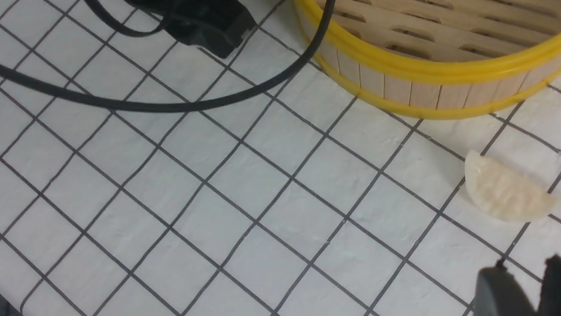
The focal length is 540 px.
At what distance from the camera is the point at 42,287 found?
39.1 centimetres

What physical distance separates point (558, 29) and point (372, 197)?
166 millimetres

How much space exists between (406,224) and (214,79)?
0.18 m

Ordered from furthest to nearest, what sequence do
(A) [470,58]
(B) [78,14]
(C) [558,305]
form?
1. (B) [78,14]
2. (A) [470,58]
3. (C) [558,305]

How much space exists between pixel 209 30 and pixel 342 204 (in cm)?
14.3

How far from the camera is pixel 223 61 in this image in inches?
16.81

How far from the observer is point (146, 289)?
0.38 metres

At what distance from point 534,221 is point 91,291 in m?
0.30

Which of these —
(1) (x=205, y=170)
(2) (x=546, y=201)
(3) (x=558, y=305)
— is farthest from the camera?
(1) (x=205, y=170)

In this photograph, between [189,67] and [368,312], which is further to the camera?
[189,67]

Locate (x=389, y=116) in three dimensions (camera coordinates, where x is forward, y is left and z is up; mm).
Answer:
(387, -78, 30)

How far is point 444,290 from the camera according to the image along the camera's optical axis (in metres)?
0.34

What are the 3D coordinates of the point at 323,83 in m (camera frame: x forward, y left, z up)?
(0.405, -0.032, 0.055)

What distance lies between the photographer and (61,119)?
0.44 m

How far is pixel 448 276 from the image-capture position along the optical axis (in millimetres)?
341

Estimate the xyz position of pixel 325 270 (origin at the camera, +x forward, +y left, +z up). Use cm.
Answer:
(35.6, -3.0, -7.5)

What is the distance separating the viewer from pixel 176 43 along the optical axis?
441 millimetres

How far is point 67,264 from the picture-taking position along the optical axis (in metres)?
0.39

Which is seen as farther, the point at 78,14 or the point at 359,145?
the point at 78,14

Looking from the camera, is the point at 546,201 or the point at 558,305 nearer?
the point at 558,305

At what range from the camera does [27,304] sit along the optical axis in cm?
38.9

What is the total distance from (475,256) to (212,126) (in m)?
0.21

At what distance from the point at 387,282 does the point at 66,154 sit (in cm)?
25.8
